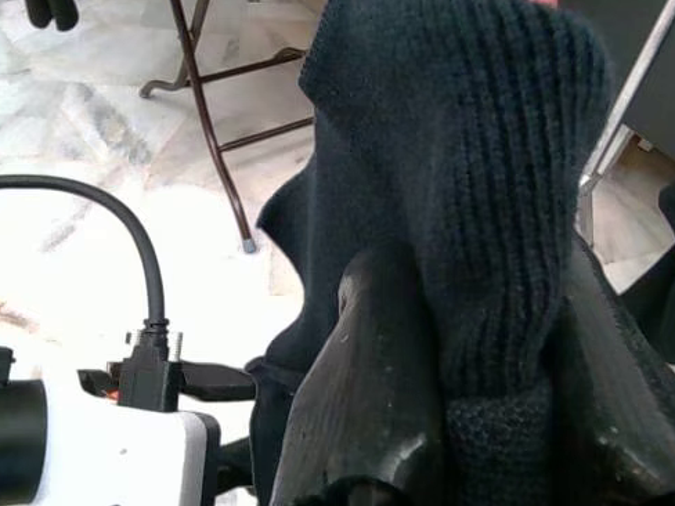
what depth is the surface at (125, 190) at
About 1205 mm.
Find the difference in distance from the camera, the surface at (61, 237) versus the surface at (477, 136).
About 1063 mm.
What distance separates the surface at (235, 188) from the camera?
About 1152 mm.
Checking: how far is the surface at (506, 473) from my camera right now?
About 55 mm.
